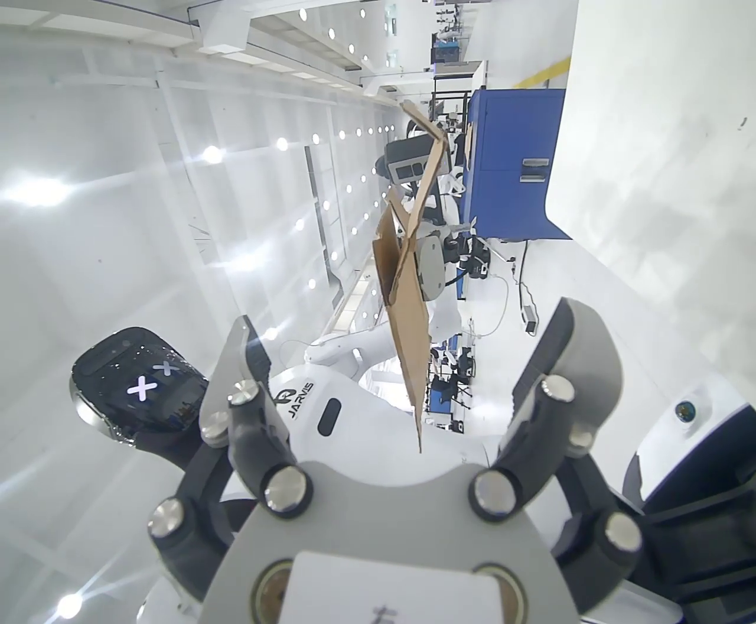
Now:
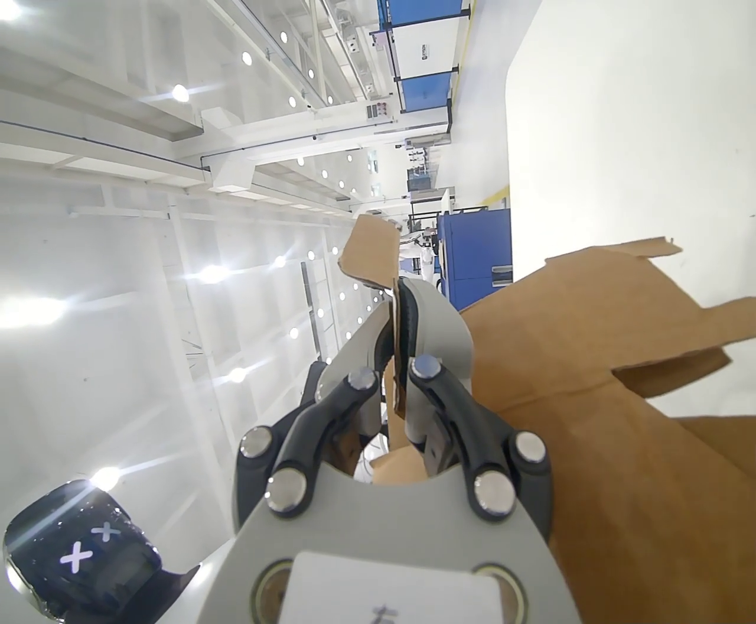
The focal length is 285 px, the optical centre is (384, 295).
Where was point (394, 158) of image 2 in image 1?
[418, 17]
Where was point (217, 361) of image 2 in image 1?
[225, 247]
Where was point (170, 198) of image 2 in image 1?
[157, 62]
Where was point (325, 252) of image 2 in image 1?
[331, 135]
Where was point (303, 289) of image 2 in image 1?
[308, 177]
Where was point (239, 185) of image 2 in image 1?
[233, 44]
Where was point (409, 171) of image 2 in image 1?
[434, 36]
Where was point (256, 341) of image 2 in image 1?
[262, 231]
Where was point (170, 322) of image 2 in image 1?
[174, 207]
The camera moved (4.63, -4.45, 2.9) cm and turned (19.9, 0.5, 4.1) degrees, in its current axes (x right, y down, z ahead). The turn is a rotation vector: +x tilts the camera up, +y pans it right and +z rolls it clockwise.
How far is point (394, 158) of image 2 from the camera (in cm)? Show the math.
Match in image 1: (418, 17)
Lens distortion: too large to triangulate
Depth by eye ≈ 611.3 cm
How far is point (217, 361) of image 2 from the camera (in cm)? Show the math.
Match in image 1: (225, 247)
Lens distortion: too large to triangulate
Depth by eye ≈ 378.4 cm
